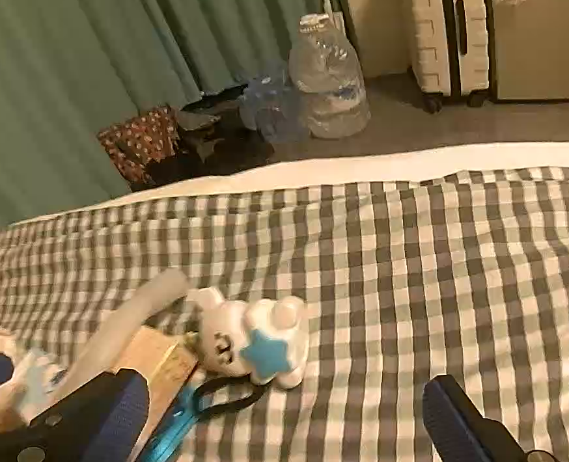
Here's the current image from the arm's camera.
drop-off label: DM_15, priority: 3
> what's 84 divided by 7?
84 divided by 7 is 12.
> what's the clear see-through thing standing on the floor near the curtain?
It's a large clear plastic bottle.
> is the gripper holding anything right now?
No, there's nothing between the two dark fingers except the fabric lying beyond them.
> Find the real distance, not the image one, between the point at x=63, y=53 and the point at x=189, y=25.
The segment joining the point at x=63, y=53 and the point at x=189, y=25 has a length of 67.8 centimetres.
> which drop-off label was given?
The drop-off label is DM_15.
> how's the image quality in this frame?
It's a bit soft and grainy, with dim, warm indoor light.
